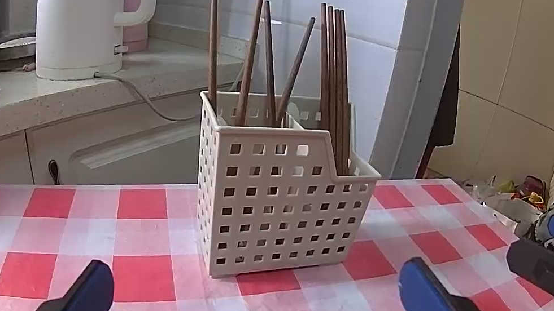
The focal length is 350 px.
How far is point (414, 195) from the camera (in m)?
0.50
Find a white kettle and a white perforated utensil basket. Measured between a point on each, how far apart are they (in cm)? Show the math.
White kettle: pixel (81, 17), depth ≈ 43.1 cm
White perforated utensil basket: pixel (275, 205), depth ≈ 27.8 cm
Offset across the image ≈ 37.0 cm
Depth offset = 43.1 - 27.8 = 15.3 cm
Total distance = √(offset across the image² + depth offset²) = √(37.0² + 15.3²) = 40.0 cm
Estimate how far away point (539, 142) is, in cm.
170.5
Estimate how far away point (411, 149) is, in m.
0.75
